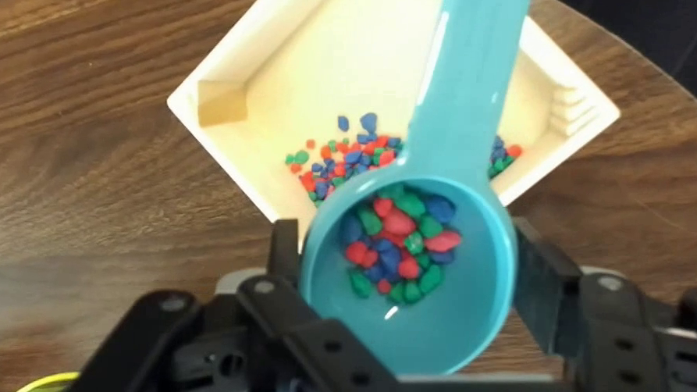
What distance separates the round dark-wood table at <53, 151> from the camera?
a. 661 mm
b. 349 mm
b.
Give me the depth of the point at <609, 389>.
a. 171 mm
b. 328 mm
c. 89 mm
d. 630 mm
c.
Tell me the distance between the camera and the teal measuring cup at <452, 156>.
a. 348 mm
b. 161 mm
b.
Find the distance between the point at <696, 330> and the camera.
a. 74 mm
b. 121 mm
b.
how far away is the point at <164, 133> from the camera in this shot
a. 77 mm
b. 328 mm
c. 159 mm
d. 675 mm
b.
